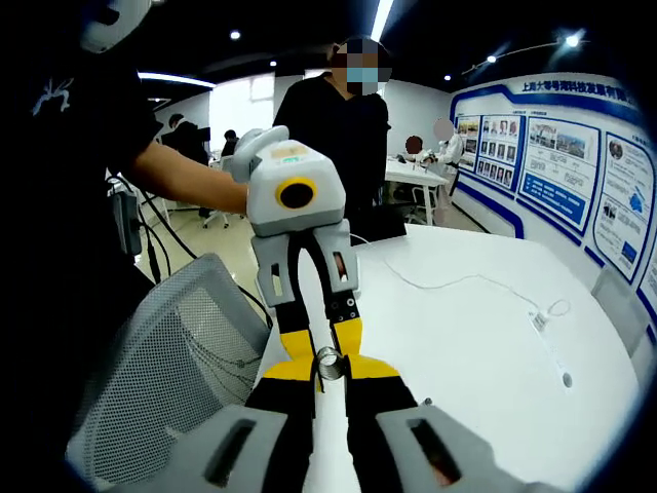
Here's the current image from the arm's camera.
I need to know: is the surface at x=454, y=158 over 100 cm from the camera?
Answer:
yes
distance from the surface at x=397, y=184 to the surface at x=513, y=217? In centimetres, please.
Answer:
165 cm
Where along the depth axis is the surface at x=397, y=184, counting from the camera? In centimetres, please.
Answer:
237 cm
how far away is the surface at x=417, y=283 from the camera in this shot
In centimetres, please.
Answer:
46 cm
